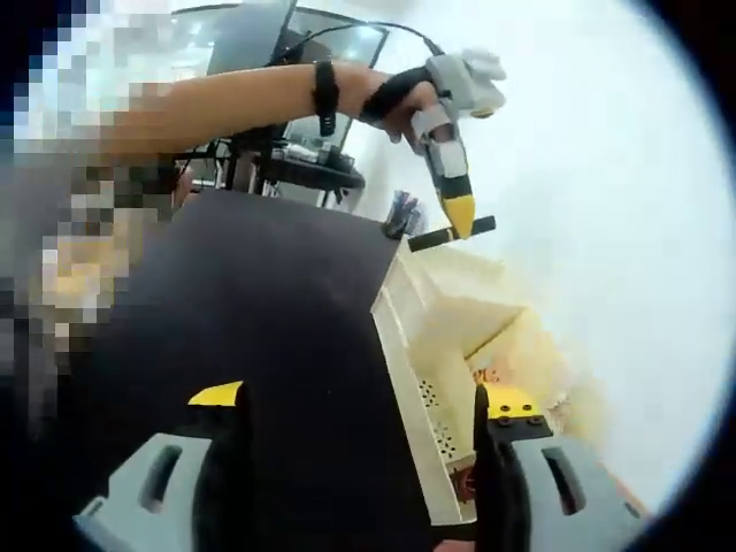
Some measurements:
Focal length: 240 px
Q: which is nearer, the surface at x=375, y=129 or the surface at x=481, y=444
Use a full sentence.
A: In the depth comparison of the surface at x=375, y=129 and the surface at x=481, y=444, the closer one is the surface at x=481, y=444.
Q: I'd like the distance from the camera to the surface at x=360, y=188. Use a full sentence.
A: From where the picture was taken, the surface at x=360, y=188 is about 138.6 cm away.
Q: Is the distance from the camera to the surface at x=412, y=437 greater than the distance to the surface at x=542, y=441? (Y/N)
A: Y
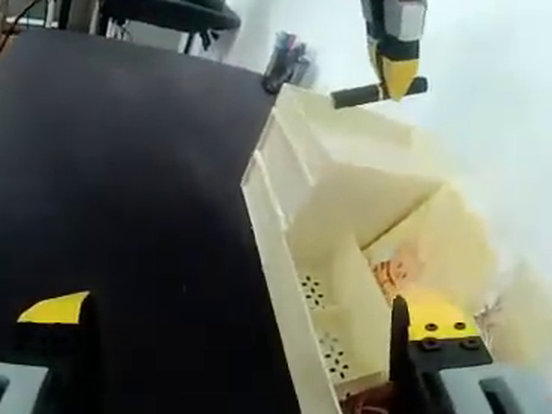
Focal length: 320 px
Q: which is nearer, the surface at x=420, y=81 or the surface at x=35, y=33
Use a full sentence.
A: In the depth comparison of the surface at x=420, y=81 and the surface at x=35, y=33, the closer one is the surface at x=420, y=81.
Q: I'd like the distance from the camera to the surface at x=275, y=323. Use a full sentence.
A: From where the picture was taken, the surface at x=275, y=323 is about 28.8 cm away.
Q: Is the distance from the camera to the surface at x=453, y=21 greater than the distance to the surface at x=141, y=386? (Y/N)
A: Y
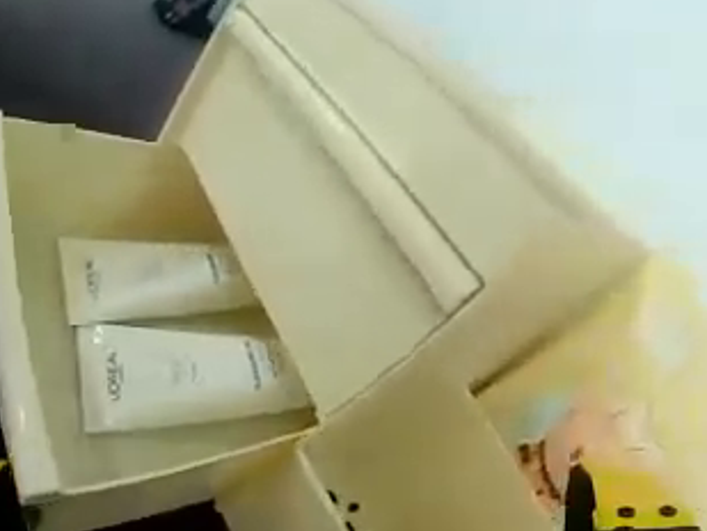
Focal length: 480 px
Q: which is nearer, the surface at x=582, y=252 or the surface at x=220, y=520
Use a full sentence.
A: In the depth comparison of the surface at x=582, y=252 and the surface at x=220, y=520, the closer one is the surface at x=582, y=252.
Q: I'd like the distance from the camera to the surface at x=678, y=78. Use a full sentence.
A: From where the picture was taken, the surface at x=678, y=78 is about 25.0 cm away.
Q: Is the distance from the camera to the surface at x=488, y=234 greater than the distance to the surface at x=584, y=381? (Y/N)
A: N
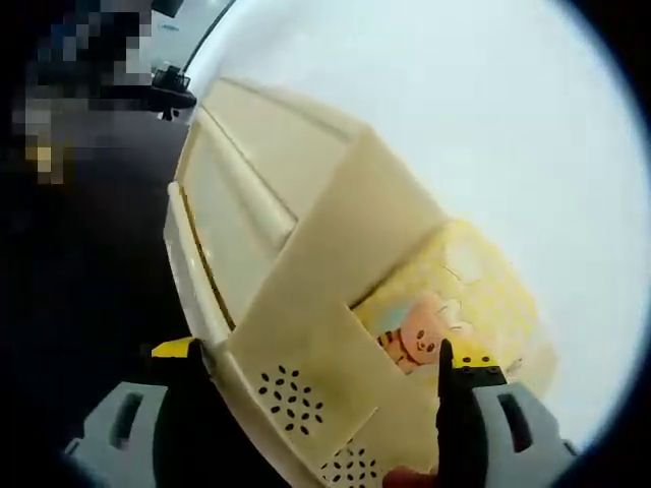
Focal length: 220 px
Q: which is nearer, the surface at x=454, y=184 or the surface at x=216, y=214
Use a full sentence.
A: In the depth comparison of the surface at x=454, y=184 and the surface at x=216, y=214, the closer one is the surface at x=216, y=214.
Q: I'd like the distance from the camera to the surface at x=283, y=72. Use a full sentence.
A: From where the picture was taken, the surface at x=283, y=72 is about 40.4 cm away.
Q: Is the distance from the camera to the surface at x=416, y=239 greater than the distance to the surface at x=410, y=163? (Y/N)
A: N
